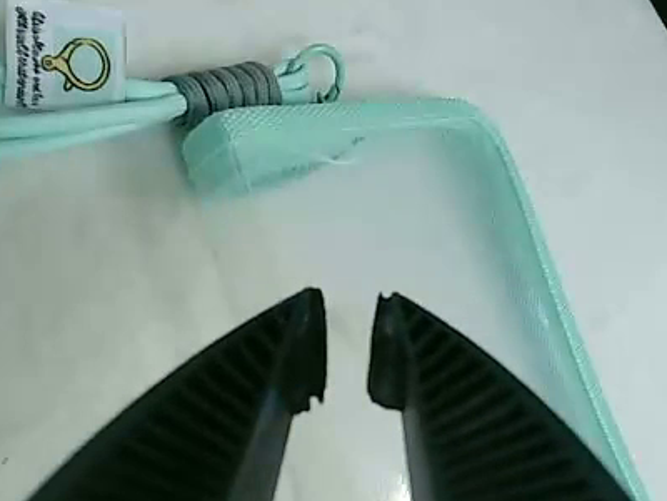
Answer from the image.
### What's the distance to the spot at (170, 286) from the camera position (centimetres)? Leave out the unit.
18.7

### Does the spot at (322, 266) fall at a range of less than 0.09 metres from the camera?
Nope.

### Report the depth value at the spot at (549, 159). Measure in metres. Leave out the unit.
0.317

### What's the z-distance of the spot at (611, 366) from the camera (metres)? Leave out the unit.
0.295

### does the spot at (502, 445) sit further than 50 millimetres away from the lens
Yep.

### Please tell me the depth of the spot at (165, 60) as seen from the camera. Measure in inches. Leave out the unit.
8.6

